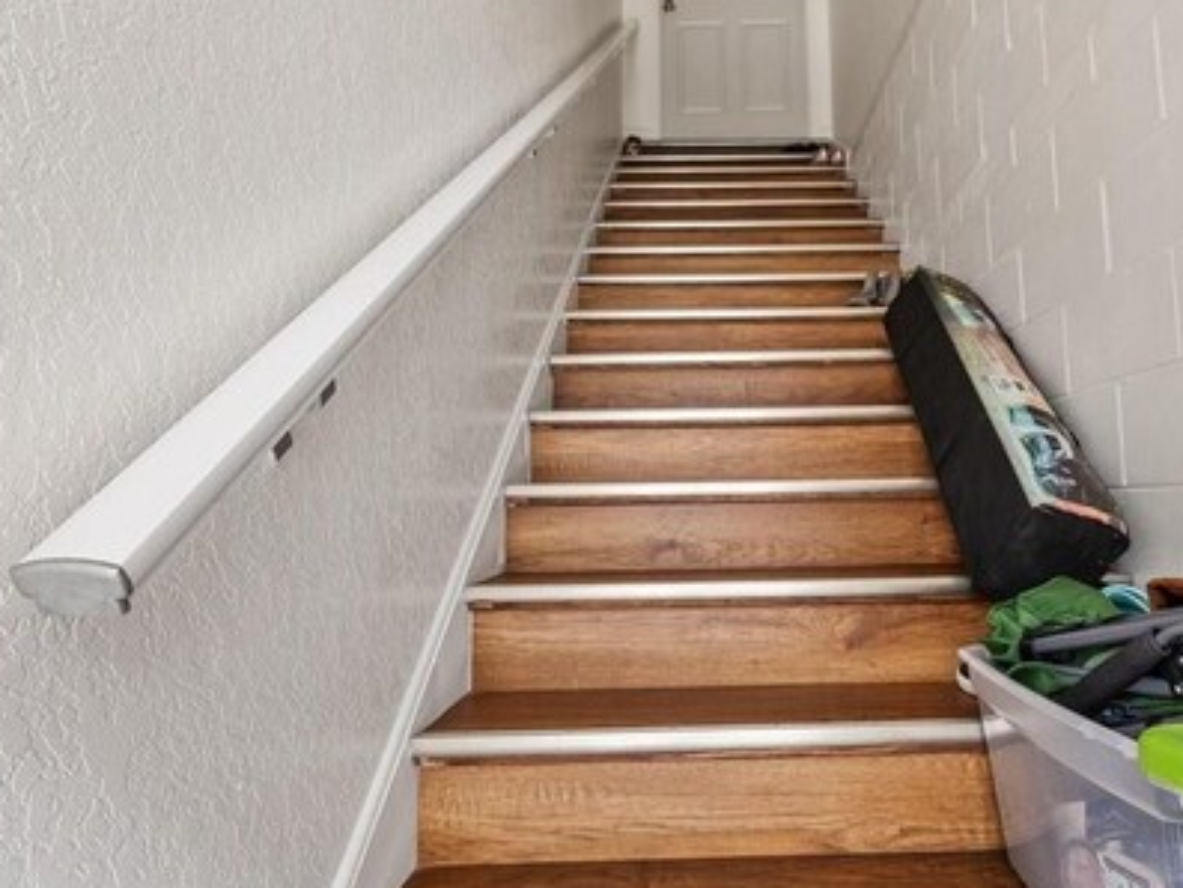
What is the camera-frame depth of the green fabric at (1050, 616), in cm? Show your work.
Edge pixels: (1081, 581), (1012, 679)
Actual size across the line of sight ≈ 15.6 cm
Apparent size = √((1081 − 1012)² + (679 − 581)²) = 120 px
Focal length ≈ 870 px
Distance = focal length × actual size / apparent size = 870 × 15.6 / 120 = 113.1 cm
